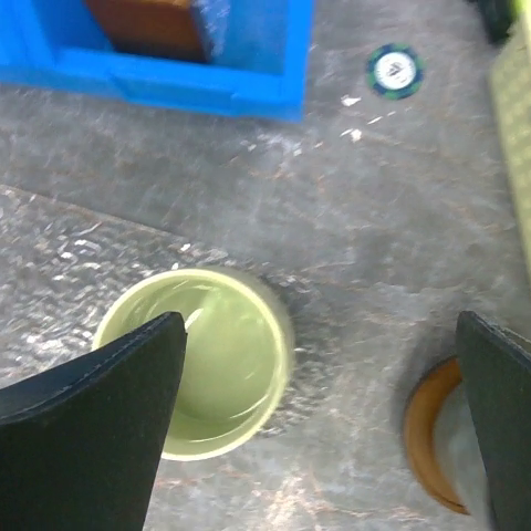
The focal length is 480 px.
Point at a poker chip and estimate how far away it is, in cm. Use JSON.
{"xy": [394, 65], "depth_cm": 33.6}
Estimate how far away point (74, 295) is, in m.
0.308
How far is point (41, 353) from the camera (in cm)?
30.4
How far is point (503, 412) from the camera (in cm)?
11.0
